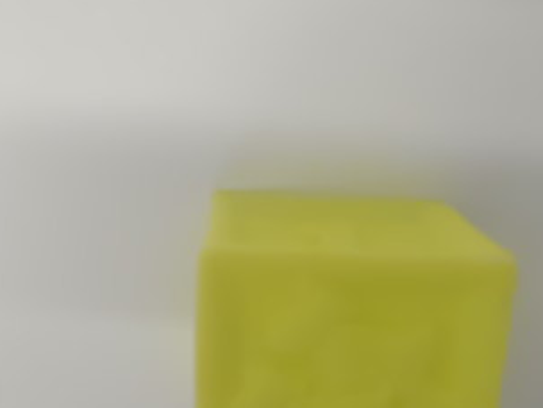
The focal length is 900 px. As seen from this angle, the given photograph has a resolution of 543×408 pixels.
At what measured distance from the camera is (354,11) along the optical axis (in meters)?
0.198

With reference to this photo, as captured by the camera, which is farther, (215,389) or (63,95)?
(63,95)

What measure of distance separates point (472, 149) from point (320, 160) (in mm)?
34

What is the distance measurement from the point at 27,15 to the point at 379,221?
0.086 m

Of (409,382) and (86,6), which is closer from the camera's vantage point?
(409,382)

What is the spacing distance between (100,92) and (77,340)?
0.058 m

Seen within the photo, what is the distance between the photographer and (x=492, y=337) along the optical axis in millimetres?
159

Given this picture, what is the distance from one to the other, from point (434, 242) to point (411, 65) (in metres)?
0.047

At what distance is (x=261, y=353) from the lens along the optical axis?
0.520ft

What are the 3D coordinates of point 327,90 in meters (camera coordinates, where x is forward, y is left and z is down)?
(0.201, -0.012, -0.024)

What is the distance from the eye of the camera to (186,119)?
20.1 cm

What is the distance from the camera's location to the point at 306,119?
20.2cm

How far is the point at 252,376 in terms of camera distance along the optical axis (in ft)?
0.522

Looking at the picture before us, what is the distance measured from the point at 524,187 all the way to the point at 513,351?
0.039m

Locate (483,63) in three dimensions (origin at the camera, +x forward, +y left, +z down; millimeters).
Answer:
(201, -45, -30)

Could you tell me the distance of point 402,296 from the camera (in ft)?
0.517

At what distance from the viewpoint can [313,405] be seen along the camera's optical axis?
0.527 feet

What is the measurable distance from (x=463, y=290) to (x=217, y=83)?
7.4cm

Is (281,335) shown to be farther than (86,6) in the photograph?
No

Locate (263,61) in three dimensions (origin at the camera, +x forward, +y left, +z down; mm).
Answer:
(199, 2, -30)

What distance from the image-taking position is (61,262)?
8.10 inches
